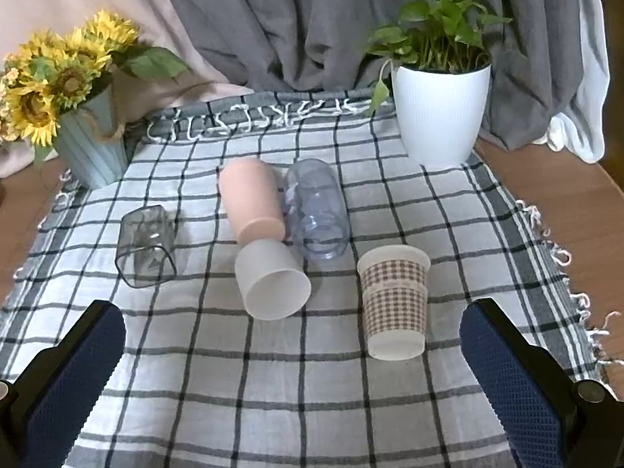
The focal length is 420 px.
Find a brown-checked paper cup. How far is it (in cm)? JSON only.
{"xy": [394, 302], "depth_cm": 34.5}
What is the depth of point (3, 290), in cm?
49.3
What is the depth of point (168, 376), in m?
0.372
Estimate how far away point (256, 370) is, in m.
0.368
